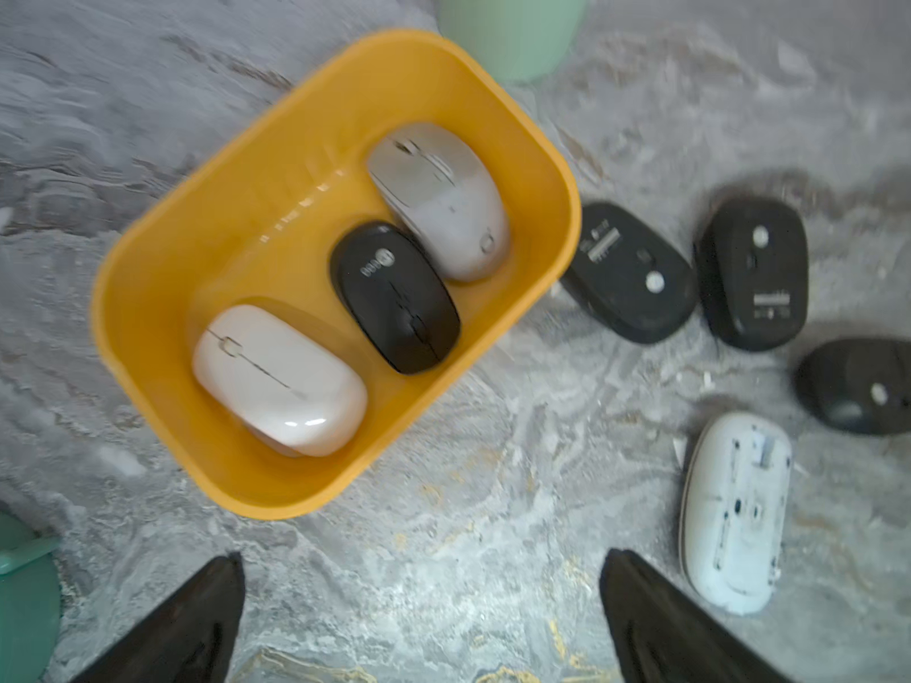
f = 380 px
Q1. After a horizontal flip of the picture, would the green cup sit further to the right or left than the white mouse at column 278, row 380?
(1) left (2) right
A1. (1)

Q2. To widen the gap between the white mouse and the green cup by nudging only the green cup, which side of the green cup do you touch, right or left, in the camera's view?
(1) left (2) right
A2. (1)

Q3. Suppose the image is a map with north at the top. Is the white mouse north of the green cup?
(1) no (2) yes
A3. (1)

